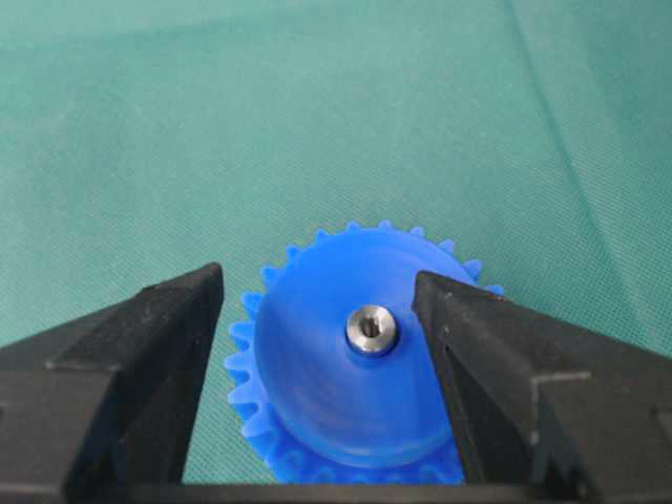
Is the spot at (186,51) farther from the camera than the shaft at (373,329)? Yes
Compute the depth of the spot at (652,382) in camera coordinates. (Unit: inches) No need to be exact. 4 in
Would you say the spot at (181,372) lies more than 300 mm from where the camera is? No
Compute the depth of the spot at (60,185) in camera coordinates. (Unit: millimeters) 247 mm
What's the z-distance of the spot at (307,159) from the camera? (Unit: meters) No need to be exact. 0.25 m
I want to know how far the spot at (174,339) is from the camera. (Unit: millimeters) 121 mm
